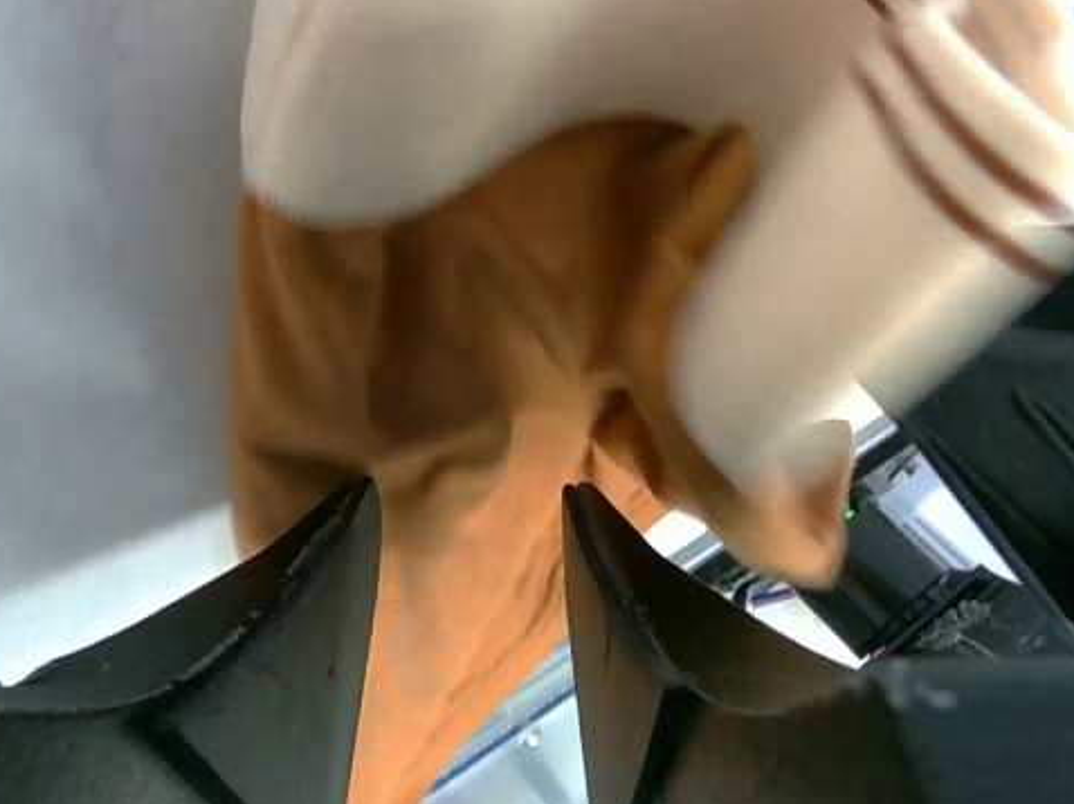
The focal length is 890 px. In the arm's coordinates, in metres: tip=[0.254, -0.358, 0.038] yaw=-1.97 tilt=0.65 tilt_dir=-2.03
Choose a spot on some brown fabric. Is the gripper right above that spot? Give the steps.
Brown fabric: pixel (466, 355)
Spot straight below the gripper: (464, 484)
Offset right in the picture ≈ 0.005 m
Offset up in the picture ≈ 0.025 m
Picture right, in the arm's axes = (cos(yaw), sin(yaw)) = (cos(-1.97), sin(-1.97)) = (-0.389, -0.921)
Picture up, in the arm's axes = (-sin(yaw), cos(yaw)) = (0.921, -0.389)
Move = offset right × picture right + offset up × picture up = 0.005 × (-0.389, -0.921) + 0.025 × (0.921, -0.389) = (0.021, -0.014) m
New position = tip + move = (0.254, -0.358) + (0.021, -0.014) = (0.275, -0.372) m
Distance to move = √(0.021² + (-0.014)²) = 0.025 m
Lined up (within 0.02 m)? 0.025 ≥ 0.02, so no
